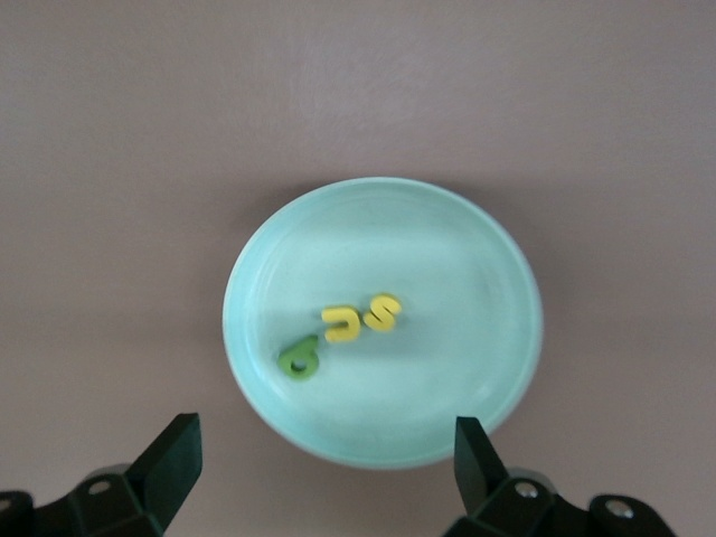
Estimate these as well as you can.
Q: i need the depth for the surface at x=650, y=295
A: 279 millimeters.
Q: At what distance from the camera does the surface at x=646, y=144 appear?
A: 255 millimeters.
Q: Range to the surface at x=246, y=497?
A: 346 millimeters.
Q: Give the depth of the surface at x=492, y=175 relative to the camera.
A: 266 millimeters.
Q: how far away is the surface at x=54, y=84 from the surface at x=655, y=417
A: 456 millimeters.
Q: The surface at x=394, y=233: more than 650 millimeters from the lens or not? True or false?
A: False.
